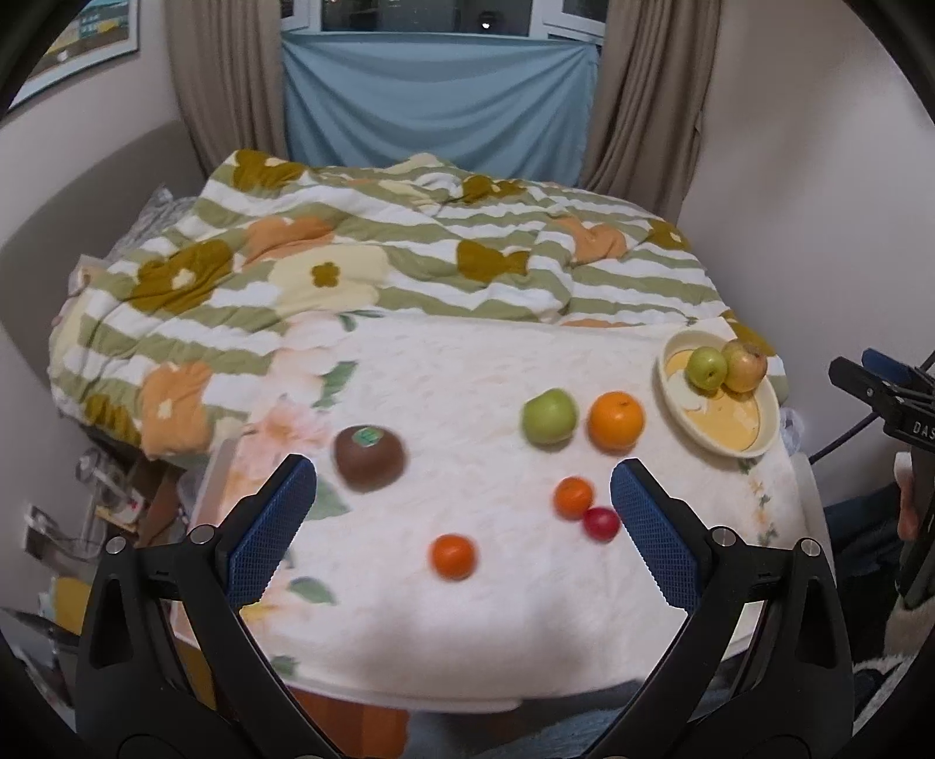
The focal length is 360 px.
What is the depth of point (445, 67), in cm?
109.7
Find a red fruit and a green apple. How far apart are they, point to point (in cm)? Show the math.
Red fruit: at (601, 523), depth: about 26.6 cm
Green apple: at (549, 416), depth: about 31.4 cm
Gap across the image: about 9.7 cm
Depth gap = 31.4 - 26.6 = 4.8 cm
Total distance = sqrt(gap across the image^2 + depth gap^2) = sqrt(9.7^2 + 4.8^2) = 10.8 cm
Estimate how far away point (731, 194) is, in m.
0.900
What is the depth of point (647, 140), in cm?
114.8
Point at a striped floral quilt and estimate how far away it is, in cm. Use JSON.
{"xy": [380, 263], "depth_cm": 77.7}
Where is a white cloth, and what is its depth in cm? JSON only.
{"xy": [467, 631], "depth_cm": 21.9}
